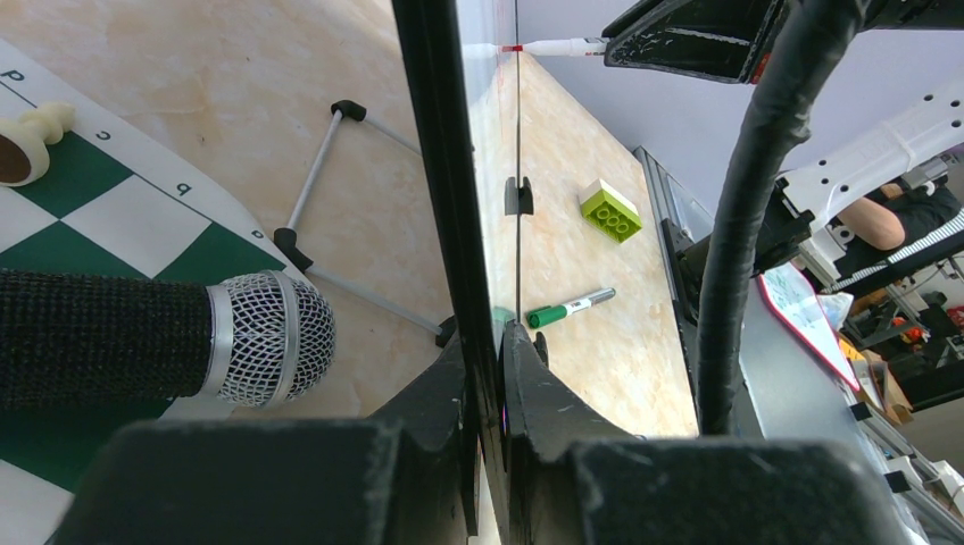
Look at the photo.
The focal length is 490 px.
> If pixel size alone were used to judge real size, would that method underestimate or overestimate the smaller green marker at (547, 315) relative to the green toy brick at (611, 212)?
overestimate
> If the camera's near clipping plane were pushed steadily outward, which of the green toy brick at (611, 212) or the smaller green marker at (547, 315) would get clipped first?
the smaller green marker
